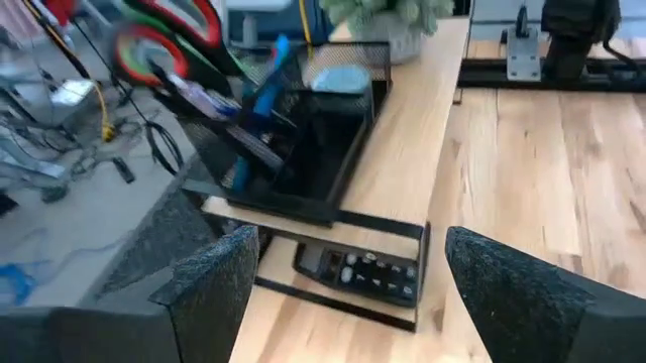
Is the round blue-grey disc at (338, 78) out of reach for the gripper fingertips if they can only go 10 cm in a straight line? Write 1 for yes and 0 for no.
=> 1
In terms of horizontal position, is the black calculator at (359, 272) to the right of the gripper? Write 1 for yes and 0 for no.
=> 1
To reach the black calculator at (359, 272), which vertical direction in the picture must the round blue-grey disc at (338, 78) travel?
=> Down
